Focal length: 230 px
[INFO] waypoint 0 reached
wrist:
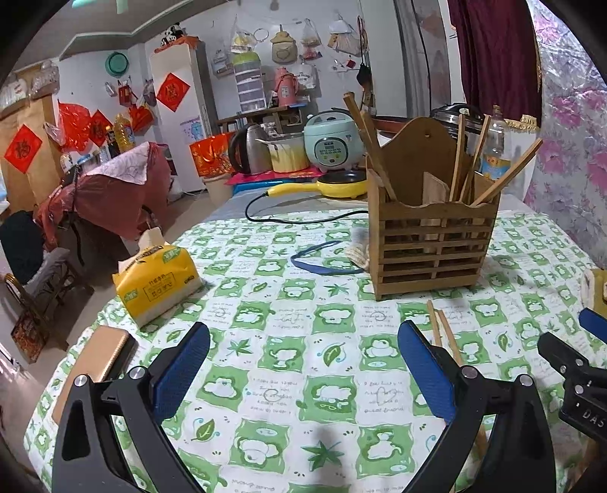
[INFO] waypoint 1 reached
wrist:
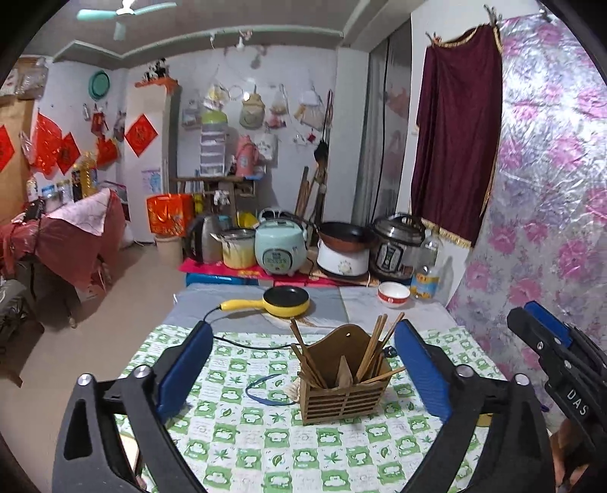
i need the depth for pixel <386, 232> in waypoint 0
roughly 21.5 centimetres
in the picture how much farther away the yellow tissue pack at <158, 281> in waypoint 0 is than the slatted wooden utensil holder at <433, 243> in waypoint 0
roughly 3.9 centimetres
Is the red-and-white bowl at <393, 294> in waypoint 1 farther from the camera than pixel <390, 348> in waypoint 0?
yes
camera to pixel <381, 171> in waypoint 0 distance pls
roughly 17.7 centimetres
